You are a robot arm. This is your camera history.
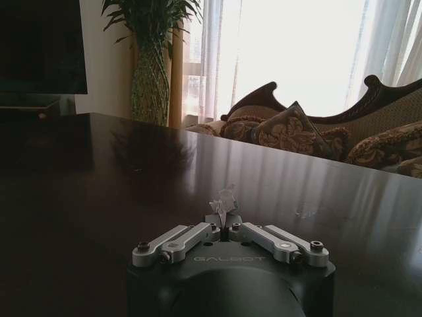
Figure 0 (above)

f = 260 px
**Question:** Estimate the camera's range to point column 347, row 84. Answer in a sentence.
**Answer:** Looking through the camera, point column 347, row 84 is about 1.94 meters away.

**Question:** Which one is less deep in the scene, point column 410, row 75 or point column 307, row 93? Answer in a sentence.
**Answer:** From the camera's viewpoint, the closer of point column 410, row 75 and point column 307, row 93 is point column 410, row 75.

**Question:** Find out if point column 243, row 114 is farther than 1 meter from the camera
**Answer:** Yes

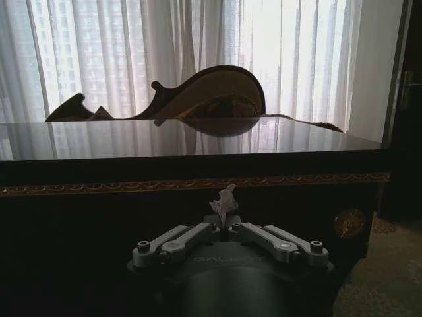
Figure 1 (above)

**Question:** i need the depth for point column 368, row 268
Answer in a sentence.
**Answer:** The camera's distance to point column 368, row 268 comes out to 1.30 meters.

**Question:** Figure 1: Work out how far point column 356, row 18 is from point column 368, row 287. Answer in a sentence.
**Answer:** Going straight from point column 356, row 18 to point column 368, row 287 covers 2.38 meters.

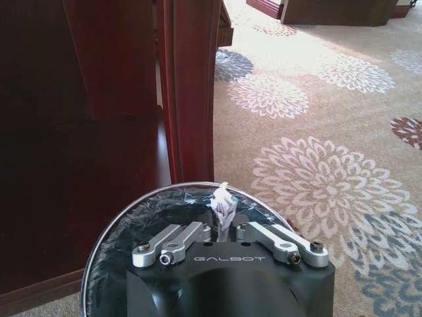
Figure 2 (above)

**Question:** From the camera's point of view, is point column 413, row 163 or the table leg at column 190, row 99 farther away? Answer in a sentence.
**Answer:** In this photo, of the table leg at column 190, row 99 and point column 413, row 163, the more distant one is point column 413, row 163.

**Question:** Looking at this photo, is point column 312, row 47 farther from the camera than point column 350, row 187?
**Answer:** Yes

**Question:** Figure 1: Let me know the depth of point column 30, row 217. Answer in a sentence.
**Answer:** The depth of point column 30, row 217 is 0.31 meters.

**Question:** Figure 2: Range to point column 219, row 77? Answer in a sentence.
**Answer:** As far as I can tell, point column 219, row 77 is 1.11 meters from the camera.

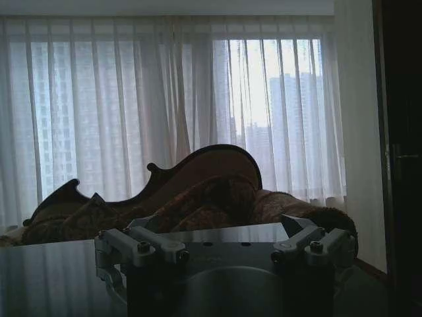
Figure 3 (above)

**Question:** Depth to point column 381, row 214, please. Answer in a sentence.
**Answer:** The z-distance from the camera to point column 381, row 214 is 1.78 meters.

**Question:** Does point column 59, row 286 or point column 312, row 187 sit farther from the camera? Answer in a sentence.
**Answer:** Seen from the camera, of point column 59, row 286 and point column 312, row 187 the further one is point column 312, row 187.

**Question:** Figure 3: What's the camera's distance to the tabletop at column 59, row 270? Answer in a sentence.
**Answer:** The depth of the tabletop at column 59, row 270 is 0.46 meters.

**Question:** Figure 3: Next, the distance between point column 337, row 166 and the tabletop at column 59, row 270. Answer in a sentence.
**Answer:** Point column 337, row 166 and the tabletop at column 59, row 270 are 2.73 meters apart.

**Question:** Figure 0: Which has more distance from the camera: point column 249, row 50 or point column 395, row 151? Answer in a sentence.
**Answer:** Seen from the camera, of point column 395, row 151 and point column 249, row 50 the further one is point column 249, row 50.

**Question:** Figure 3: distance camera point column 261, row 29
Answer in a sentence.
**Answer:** The depth of point column 261, row 29 is 2.56 meters.

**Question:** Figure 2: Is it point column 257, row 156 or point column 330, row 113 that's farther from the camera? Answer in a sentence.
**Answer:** Of point column 257, row 156 and point column 330, row 113, the more distant from the viewpoint is point column 330, row 113.

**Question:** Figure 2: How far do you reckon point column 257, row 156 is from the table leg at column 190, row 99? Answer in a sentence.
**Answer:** distance from point column 257, row 156 to the table leg at column 190, row 99 is roughly 0.45 meters

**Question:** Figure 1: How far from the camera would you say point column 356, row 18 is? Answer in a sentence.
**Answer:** The photo places point column 356, row 18 at a depth of 2.41 meters.

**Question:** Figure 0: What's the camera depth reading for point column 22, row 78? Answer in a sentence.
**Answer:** The camera's distance to point column 22, row 78 comes out to 1.94 meters.

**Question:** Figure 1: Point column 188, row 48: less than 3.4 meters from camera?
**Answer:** Yes

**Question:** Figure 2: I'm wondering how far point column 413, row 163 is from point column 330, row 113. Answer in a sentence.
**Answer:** Point column 330, row 113 and point column 413, row 163 sit about 0.31 meters from each other.

